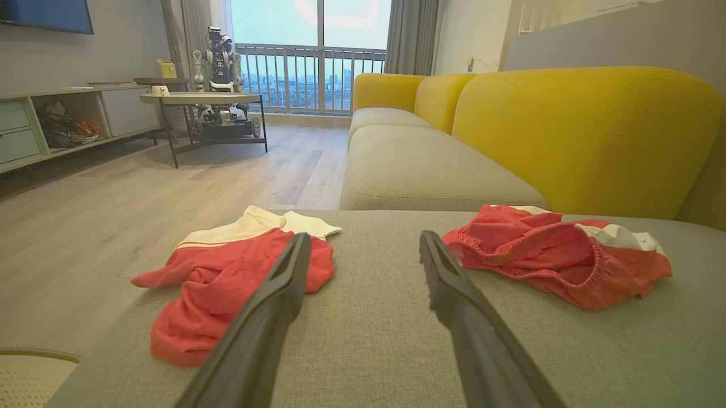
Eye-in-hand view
1. Could you tell me the width of the garment @ (x=586, y=261), in millimeters?
Approximately 80 millimeters.
2. What's the end-to-end length of the garment @ (x=586, y=261), in millimeters?
Approximately 218 millimeters.
3. Next, the distance between the TV @ (x=69, y=16) and the garment @ (x=586, y=261). I need it in millimeters.
Approximately 3111 millimeters.
4. Distance of the TV @ (x=69, y=16) from the lens, in millimeters?
Approximately 1777 millimeters.
